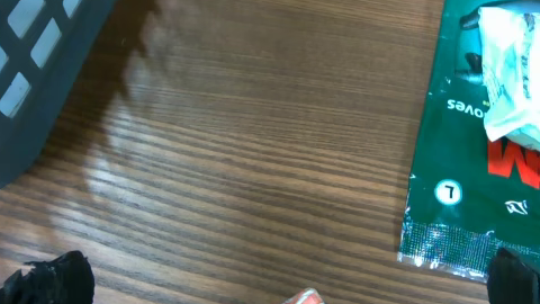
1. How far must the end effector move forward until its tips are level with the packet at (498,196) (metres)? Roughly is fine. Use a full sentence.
Moving straight along its axis, the tool tip reaches the level of the packet at (498,196) after 0.11 meters.
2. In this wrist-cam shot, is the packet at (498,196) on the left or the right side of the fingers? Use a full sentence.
Relative to my fingers, the packet at (498,196) is on my right.
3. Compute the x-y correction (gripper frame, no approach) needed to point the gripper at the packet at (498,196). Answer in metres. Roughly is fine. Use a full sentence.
To center the packet at (498,196) on the tool axis, the gripper moves 0.12 meters right and 0.05 meters down.
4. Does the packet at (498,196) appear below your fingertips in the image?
No.
